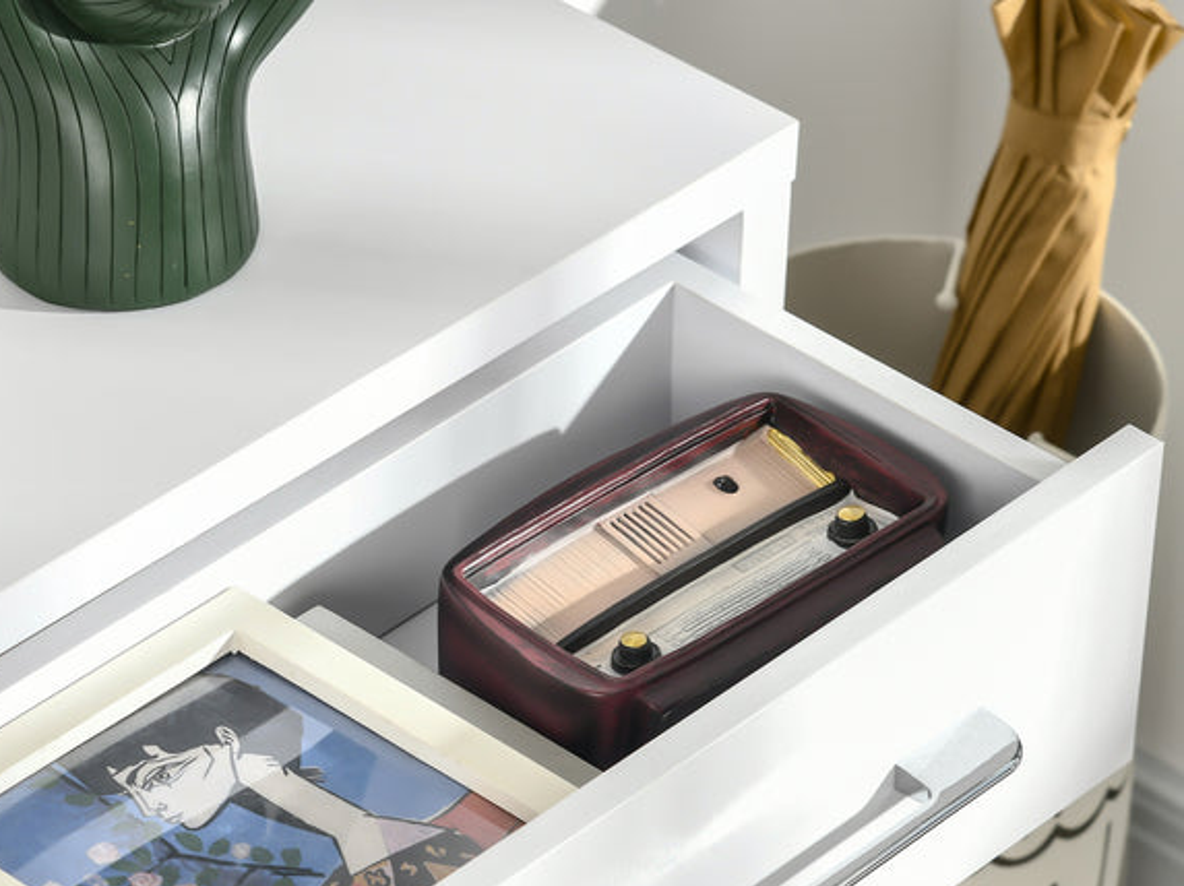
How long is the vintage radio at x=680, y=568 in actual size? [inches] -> 6.0 inches.
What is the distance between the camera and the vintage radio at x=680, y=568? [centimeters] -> 126.1 centimeters.
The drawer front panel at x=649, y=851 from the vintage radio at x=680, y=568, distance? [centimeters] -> 14.7 centimeters.
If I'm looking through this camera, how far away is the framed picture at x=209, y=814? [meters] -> 1.176 meters.
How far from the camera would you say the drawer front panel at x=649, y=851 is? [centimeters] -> 113.9 centimeters.
